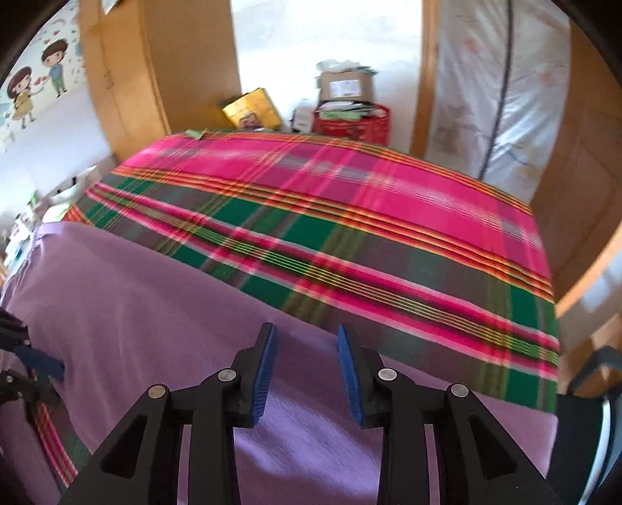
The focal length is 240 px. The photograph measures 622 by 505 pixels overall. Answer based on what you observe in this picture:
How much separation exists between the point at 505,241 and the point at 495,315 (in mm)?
99

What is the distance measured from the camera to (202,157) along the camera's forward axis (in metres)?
0.325

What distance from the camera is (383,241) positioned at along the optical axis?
188 mm

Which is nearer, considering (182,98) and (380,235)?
(380,235)

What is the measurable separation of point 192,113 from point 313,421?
1.252 m

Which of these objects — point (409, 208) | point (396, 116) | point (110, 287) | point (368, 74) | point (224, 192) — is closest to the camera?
point (110, 287)

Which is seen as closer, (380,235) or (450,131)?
(380,235)

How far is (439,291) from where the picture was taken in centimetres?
15.5

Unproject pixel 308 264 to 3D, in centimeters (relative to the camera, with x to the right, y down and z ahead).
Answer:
(-0.2, -0.2, 17.8)

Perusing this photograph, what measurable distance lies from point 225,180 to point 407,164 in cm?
23.0

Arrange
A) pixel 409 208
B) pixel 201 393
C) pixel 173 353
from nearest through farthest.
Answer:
pixel 201 393
pixel 173 353
pixel 409 208

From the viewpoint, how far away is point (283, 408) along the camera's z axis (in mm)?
106

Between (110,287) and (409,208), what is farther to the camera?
(409,208)

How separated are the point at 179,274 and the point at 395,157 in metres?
0.289

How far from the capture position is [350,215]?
0.211 m

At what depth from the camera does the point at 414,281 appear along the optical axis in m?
0.162

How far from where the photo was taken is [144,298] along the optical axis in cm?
14.6

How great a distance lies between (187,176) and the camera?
0.287 meters

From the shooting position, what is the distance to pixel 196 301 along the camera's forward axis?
145 millimetres

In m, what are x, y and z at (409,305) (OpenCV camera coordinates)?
(0.067, 0.026, 0.151)

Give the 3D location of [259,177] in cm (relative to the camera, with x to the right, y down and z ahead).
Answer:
(-5.9, -10.5, 26.3)

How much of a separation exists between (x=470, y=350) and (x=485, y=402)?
0.038 meters

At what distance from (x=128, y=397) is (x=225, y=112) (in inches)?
53.15
